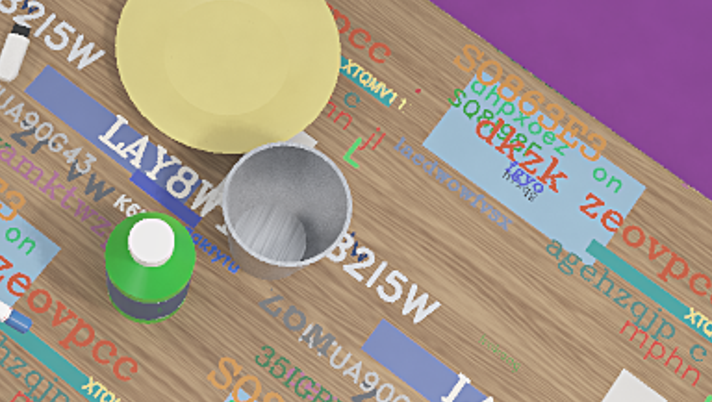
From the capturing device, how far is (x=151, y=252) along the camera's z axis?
2.316ft

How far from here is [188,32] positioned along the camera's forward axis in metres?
0.892

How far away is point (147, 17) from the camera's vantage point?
879 millimetres

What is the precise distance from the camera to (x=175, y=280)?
736 mm

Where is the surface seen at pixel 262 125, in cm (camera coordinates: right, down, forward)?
(-7.4, -6.1, 87.3)

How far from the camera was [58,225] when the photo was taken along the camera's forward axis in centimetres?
82.7

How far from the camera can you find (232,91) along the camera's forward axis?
0.885 m

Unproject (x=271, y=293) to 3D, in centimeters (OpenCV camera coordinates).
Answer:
(-6.5, 7.1, 84.5)

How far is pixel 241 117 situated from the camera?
2.880 ft

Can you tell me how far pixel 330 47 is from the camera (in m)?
0.896
